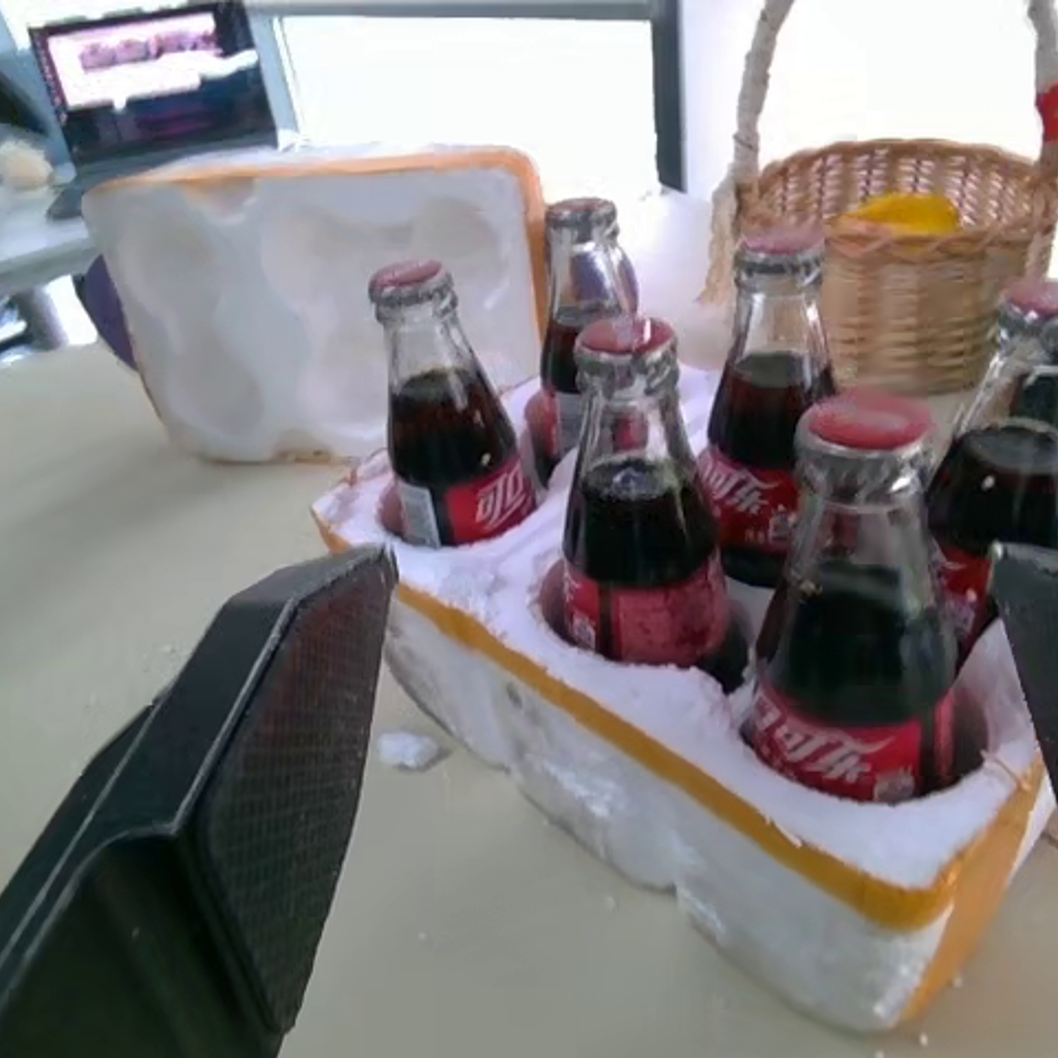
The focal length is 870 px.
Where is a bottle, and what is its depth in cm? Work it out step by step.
Position in the image: (466, 490)
Endpoints: (428, 261), (472, 540)
Size in pixels = √((472 - 428)² + (540 - 261)²) = 282 px
Physical size ≈ 9.5 cm
Depth = focal length · physical size / size in pixels = 870 · 9.5 / 282 = 29.3 cm
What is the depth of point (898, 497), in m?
0.18
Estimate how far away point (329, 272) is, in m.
0.47
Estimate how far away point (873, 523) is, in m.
0.18
